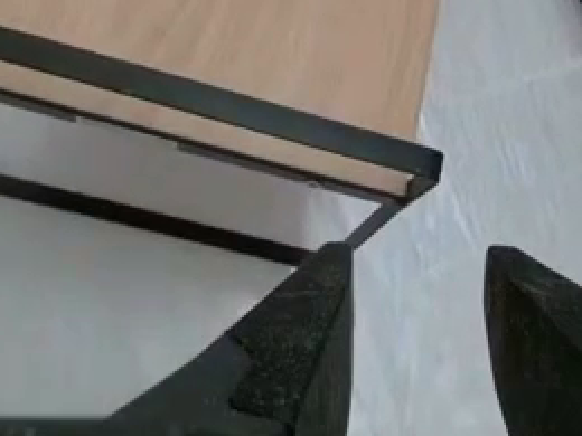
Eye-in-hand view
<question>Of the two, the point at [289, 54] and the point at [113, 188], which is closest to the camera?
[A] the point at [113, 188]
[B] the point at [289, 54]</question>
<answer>B</answer>
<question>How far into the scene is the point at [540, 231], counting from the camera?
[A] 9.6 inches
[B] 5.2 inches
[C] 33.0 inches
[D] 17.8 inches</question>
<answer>D</answer>
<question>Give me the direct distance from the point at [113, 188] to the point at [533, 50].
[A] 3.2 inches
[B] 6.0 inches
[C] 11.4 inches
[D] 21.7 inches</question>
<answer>C</answer>
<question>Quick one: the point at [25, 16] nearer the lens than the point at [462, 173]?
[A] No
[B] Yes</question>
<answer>B</answer>
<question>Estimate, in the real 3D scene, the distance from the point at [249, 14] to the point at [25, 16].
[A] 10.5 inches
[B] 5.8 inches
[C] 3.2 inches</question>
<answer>C</answer>
